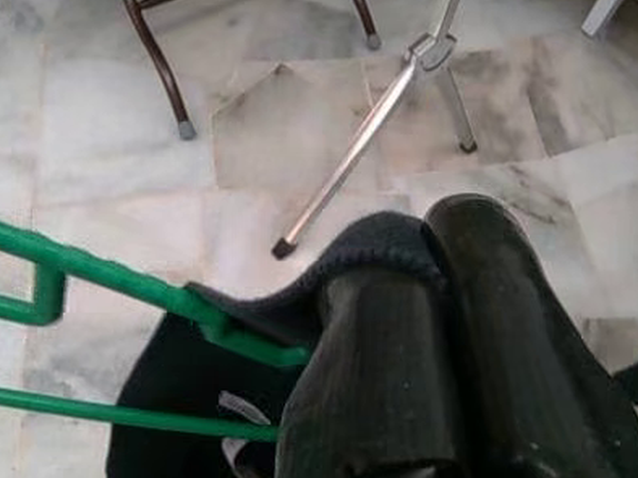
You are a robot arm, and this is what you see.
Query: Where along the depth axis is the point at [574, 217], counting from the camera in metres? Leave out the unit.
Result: 1.176
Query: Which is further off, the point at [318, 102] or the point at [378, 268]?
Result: point at [318, 102]
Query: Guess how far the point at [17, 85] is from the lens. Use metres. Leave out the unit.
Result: 1.141
